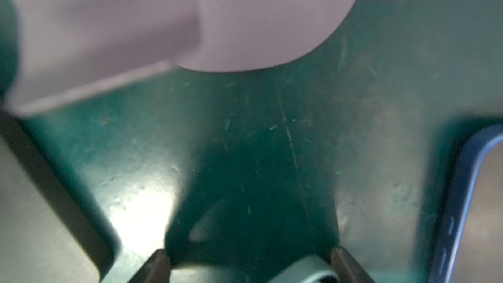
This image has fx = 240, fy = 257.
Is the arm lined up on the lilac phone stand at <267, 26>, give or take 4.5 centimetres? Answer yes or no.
no
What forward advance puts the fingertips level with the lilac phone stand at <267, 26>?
The lilac phone stand at <267, 26>: 0.019 metres.
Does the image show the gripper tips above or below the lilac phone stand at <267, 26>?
The gripper tips appear below the lilac phone stand at <267, 26> in the image.
